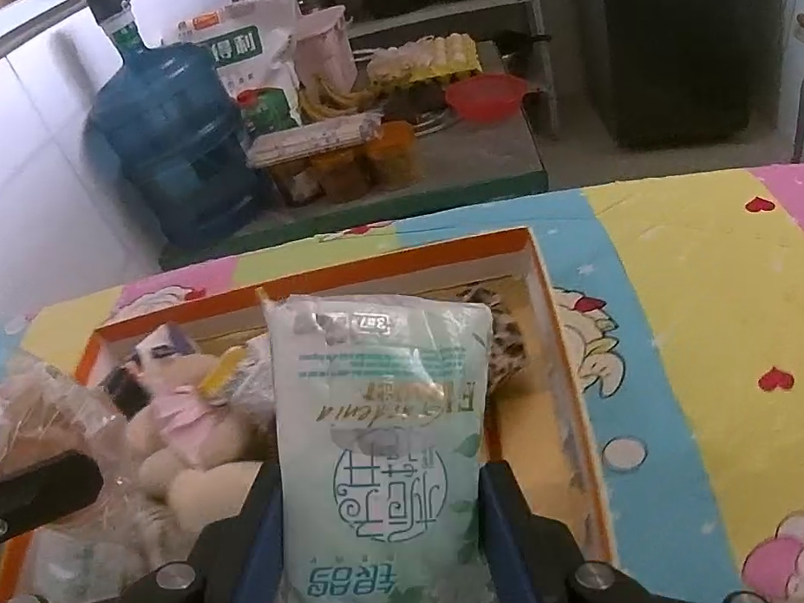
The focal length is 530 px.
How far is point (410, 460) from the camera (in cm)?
11.0
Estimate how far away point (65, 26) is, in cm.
79.7
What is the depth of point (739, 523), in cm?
16.9
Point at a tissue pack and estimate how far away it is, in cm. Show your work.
Pixel: (384, 465)
Edges: (279, 467), (481, 465)
Size in the image = sqrt((481 - 279)**2 + (467 - 465)**2) = 202 px
True size ~ 4.4 cm
Depth = focal length * true size / size in the image = 530 * 4.4 / 202 = 11.5 cm
